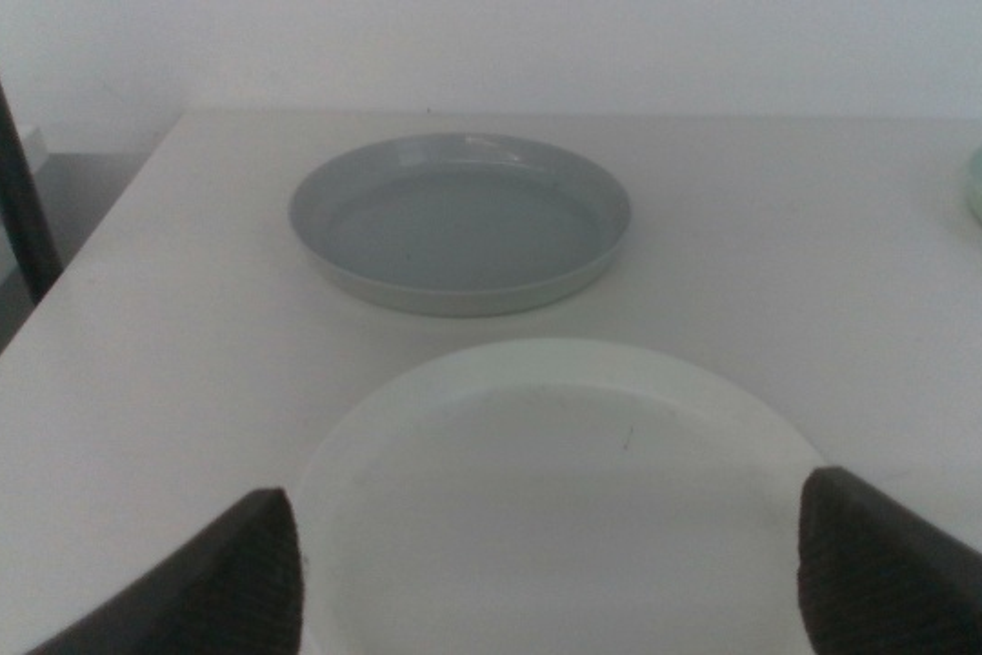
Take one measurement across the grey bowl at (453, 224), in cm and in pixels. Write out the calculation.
Physical size ≈ 18.5 cm
Opposite edges: (293, 224), (626, 224)
Apparent size = 626 − 293 = 333 px
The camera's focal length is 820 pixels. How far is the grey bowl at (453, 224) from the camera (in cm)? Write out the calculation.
Depth = focal length × physical size / apparent size = 820 × 18.5 / 333 = 45.6 cm
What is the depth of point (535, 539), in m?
0.297
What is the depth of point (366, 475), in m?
0.315
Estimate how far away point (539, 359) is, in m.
0.363
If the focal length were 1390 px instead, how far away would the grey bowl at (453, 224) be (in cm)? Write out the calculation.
Depth = focal length × physical size / apparent size = 1390 × 18.5 / 333 = 77.2 cm
